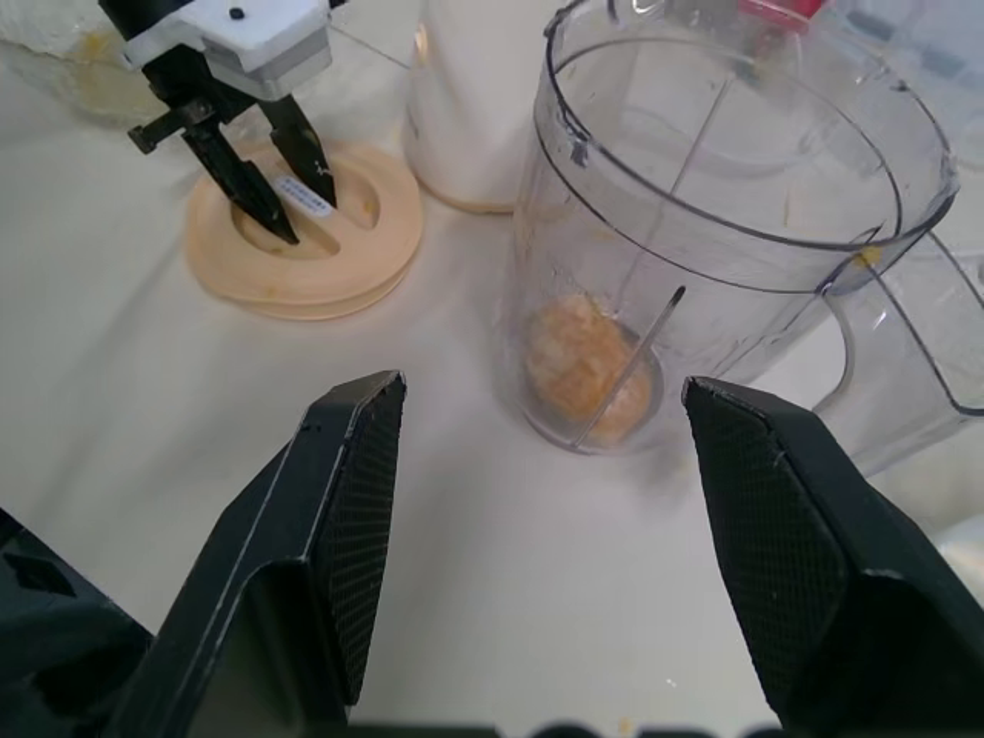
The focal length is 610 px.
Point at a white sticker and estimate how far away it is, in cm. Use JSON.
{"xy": [292, 188], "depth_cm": 34.1}
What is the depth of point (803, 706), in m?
0.066
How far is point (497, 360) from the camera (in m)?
0.336
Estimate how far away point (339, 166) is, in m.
0.369
